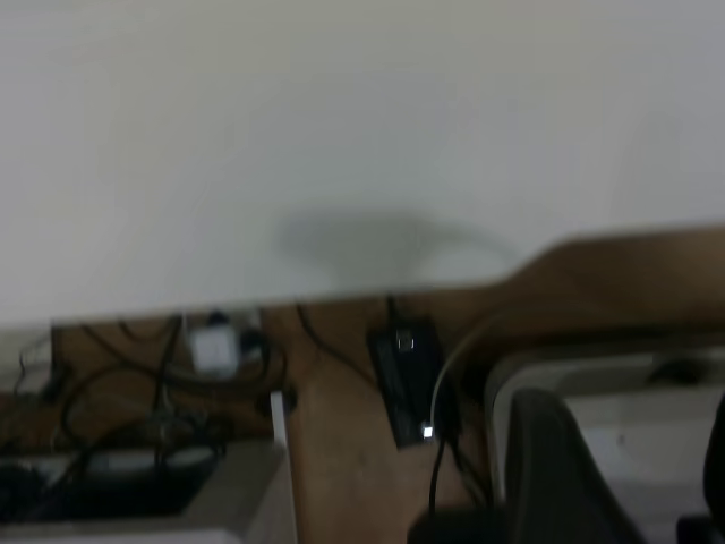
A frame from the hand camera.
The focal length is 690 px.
For the surface at (x=517, y=317) and the surface at (x=356, y=177), which is farther from the camera? Reply in plain English. Between the surface at (x=517, y=317) and the surface at (x=356, y=177), the more distant from the lens is the surface at (x=517, y=317).
What's the distance to the surface at (x=425, y=161) from the camera position in mm? Reply in plain English. The camera sees the surface at (x=425, y=161) at a depth of 444 millimetres.
Checking: how far is the surface at (x=466, y=279) from my camera right now in mm? Reply in plain English. Looking through the camera, the surface at (x=466, y=279) is about 446 millimetres away.
